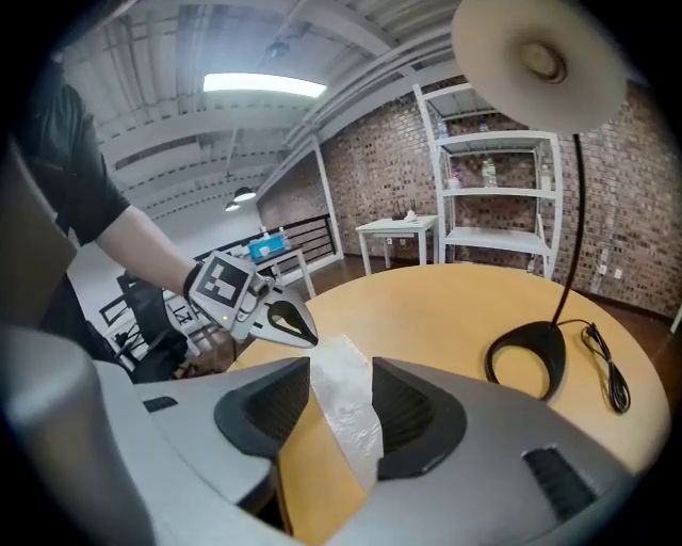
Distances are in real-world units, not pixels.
> Let me check the distance from the point at (372,205) to the point at (363,271).
1.08 m
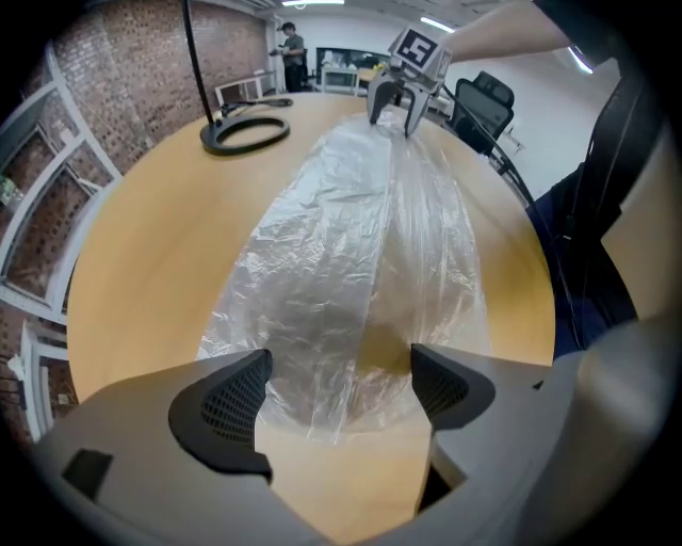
> Let me check the distance from the point at (474,292) to the point at (293,378).
0.19 m
